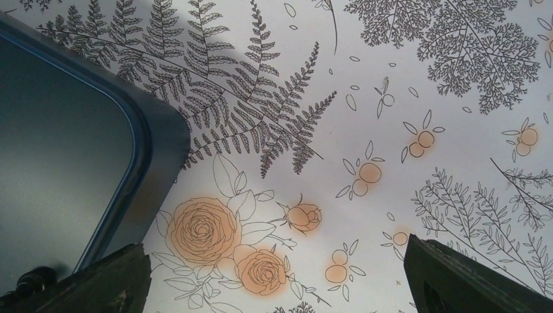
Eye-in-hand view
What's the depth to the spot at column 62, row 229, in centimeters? 15.1 centimeters.
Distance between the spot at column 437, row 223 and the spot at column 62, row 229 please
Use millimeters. 210 millimeters.
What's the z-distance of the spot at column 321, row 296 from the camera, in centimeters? 16.2 centimeters.
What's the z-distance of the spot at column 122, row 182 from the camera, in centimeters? 9.7 centimeters.
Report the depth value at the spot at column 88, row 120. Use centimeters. 14.0 centimeters.
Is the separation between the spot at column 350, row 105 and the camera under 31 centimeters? Yep.
